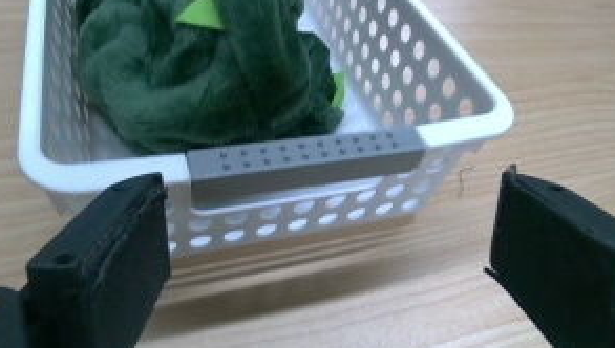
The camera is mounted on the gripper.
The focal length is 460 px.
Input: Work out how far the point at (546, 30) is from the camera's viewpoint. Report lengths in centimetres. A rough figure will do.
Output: 39 centimetres.
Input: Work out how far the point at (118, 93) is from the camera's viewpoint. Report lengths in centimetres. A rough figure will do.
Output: 18 centimetres.
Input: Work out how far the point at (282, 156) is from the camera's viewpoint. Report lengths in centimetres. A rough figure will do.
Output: 14 centimetres.
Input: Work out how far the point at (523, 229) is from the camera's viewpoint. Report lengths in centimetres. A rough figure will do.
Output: 9 centimetres.
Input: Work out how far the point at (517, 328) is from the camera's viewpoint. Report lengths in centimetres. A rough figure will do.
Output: 20 centimetres.
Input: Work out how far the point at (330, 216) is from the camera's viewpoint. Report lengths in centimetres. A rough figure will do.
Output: 21 centimetres.
